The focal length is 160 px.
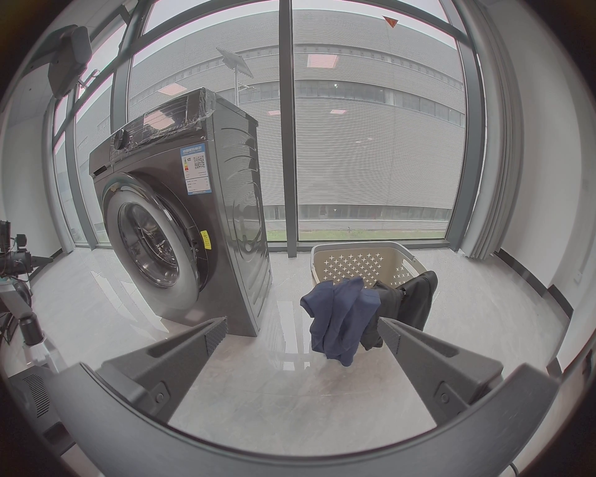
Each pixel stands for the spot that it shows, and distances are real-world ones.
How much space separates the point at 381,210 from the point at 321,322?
1048mm

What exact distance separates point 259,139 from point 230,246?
2.696 ft

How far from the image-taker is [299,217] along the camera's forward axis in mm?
1185

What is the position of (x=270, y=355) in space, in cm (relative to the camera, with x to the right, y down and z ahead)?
(-10.8, 45.3, 54.1)

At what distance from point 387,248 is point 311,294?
403 mm

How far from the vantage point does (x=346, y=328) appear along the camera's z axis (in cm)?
37.8

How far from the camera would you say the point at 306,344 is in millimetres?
581

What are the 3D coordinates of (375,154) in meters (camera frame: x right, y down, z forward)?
(0.522, -0.569, 0.959)

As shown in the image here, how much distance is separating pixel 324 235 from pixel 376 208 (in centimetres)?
44.6

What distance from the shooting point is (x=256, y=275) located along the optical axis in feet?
2.05

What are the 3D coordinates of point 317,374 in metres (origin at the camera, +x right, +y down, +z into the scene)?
(0.066, 0.486, 0.467)

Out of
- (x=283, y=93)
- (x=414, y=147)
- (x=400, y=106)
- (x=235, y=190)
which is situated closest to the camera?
(x=235, y=190)

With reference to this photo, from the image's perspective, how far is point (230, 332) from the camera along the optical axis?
0.59 metres

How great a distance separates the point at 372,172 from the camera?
1016 millimetres

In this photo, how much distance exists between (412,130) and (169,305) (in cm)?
166.5

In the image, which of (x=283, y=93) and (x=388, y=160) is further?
(x=388, y=160)

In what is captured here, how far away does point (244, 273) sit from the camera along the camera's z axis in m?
0.50

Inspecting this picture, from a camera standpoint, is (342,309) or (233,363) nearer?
(342,309)

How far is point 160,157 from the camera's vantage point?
0.934ft

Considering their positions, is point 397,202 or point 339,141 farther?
point 397,202

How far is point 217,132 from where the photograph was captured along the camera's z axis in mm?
305

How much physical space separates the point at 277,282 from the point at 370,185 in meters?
0.91

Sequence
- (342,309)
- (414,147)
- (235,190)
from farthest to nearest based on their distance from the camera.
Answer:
(414,147)
(235,190)
(342,309)
